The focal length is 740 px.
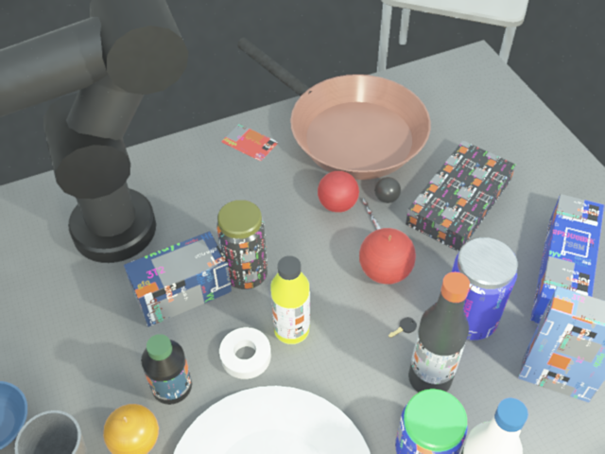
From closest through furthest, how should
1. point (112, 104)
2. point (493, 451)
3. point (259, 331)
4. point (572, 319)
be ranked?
1. point (493, 451)
2. point (572, 319)
3. point (112, 104)
4. point (259, 331)

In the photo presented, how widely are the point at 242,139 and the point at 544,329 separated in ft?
2.068

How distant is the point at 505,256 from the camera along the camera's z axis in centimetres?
96.2

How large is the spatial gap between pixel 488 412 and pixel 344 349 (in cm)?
21.1

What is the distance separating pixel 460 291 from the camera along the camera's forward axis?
0.825 m

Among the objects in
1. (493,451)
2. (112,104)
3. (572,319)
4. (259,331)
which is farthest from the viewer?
(259,331)

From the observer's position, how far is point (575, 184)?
4.031ft

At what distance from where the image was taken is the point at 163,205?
120.8 cm

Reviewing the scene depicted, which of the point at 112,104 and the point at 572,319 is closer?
the point at 572,319

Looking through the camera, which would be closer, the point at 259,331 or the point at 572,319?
the point at 572,319

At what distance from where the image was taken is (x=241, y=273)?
3.496 feet

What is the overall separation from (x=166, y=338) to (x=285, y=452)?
0.694 feet

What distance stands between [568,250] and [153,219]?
2.054 ft

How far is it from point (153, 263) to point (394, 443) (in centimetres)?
41.1

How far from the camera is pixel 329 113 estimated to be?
1336 mm

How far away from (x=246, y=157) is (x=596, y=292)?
604 millimetres

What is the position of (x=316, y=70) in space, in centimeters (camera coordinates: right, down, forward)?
(5.1, -58.1, 273.4)

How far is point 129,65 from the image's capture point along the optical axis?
88.6cm

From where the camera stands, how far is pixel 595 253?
3.468 feet

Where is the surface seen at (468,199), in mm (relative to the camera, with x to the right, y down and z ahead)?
(261, -44, 1158)

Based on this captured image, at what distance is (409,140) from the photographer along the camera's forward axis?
1.291 metres

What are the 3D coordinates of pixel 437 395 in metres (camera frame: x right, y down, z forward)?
(0.163, 0.204, 0.891)
